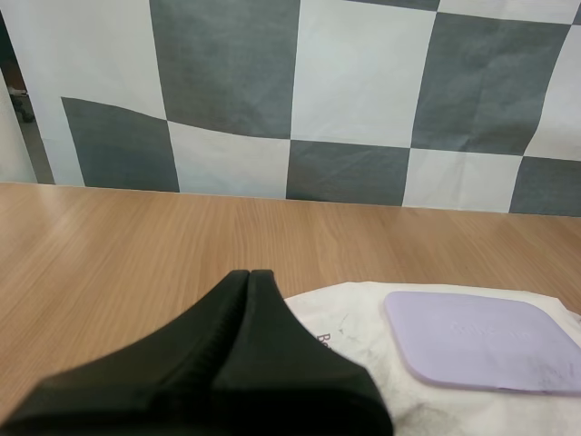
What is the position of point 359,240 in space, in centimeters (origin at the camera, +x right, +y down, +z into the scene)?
(7.1, 2.7, 39.6)

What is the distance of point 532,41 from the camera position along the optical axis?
0.406 m

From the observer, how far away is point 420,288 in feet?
0.788

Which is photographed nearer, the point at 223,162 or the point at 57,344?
the point at 57,344

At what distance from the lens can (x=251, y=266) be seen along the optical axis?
34.2 centimetres

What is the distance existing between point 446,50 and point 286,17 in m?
0.190

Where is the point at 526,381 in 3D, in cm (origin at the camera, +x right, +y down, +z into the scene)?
(11.2, 8.1, 17.1)

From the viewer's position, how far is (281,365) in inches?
2.50

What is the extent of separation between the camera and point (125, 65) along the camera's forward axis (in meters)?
0.401

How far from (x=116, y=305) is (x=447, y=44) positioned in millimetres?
440

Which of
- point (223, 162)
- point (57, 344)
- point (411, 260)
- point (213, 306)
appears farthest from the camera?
point (223, 162)

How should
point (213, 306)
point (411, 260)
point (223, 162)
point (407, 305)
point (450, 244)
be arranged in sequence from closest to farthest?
1. point (213, 306)
2. point (407, 305)
3. point (411, 260)
4. point (450, 244)
5. point (223, 162)

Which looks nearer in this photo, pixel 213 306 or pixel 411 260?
pixel 213 306

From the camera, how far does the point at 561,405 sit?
168 millimetres

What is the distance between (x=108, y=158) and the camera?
1.512ft

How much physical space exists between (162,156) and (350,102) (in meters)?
0.245

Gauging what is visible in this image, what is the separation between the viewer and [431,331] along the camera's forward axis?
0.628 ft

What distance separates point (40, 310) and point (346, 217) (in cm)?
31.7

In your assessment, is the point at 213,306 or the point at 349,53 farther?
the point at 349,53

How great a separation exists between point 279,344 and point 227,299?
0.032 meters

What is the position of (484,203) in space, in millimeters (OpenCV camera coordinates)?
(256, -18, 480)

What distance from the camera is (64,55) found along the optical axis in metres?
0.403

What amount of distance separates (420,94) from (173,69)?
0.293 meters
